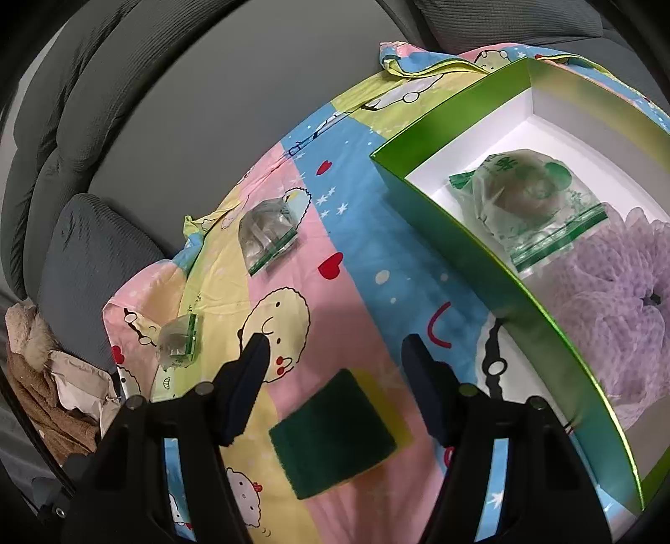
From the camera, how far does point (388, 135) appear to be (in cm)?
28.0

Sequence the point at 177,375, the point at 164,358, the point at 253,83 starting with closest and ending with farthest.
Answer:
the point at 164,358
the point at 177,375
the point at 253,83

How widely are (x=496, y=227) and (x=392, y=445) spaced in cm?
12.9

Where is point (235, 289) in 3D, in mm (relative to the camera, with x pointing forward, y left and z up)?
(318, 134, -22)

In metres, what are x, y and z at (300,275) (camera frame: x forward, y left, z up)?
(0.256, 0.037, -0.003)

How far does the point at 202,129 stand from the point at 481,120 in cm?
47.9

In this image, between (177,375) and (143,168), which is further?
(143,168)

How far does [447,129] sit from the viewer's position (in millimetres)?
158

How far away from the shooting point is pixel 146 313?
350mm

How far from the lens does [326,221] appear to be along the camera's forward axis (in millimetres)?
270

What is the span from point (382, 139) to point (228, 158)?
328mm

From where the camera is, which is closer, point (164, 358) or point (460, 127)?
point (460, 127)

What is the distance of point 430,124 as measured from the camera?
152mm

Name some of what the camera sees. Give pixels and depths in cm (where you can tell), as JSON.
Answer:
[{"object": "beige coat", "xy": [55, 385]}, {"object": "green-and-yellow sponge", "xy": [333, 433], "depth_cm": 13.5}, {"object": "green box", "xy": [473, 260]}, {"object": "purple mesh puff", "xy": [616, 310]}]

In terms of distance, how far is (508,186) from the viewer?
111 mm

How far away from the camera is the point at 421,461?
12.3 cm

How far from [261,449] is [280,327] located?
125mm

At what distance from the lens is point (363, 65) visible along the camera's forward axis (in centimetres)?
37.8
